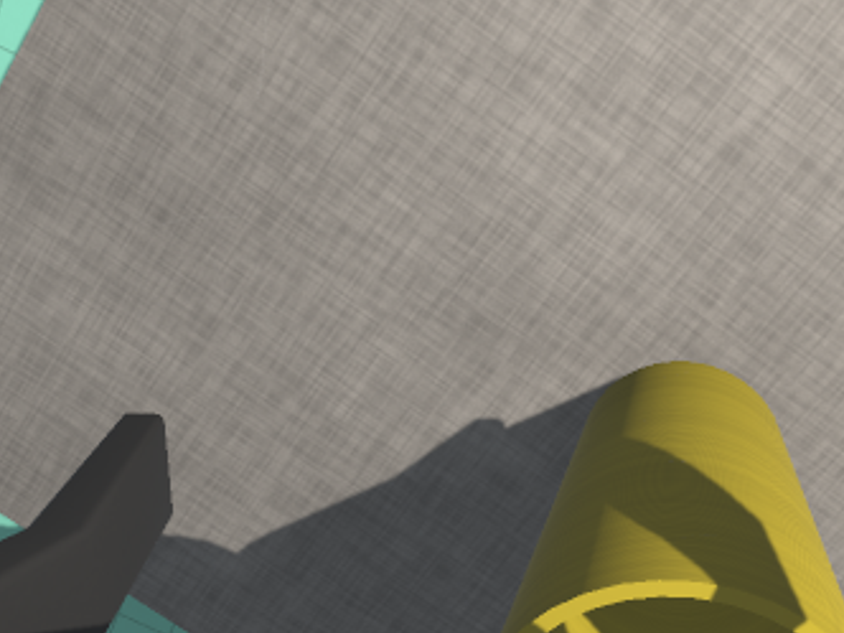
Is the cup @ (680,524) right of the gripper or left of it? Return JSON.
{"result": "right"}
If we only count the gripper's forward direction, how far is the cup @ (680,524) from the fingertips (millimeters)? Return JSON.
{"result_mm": 28}
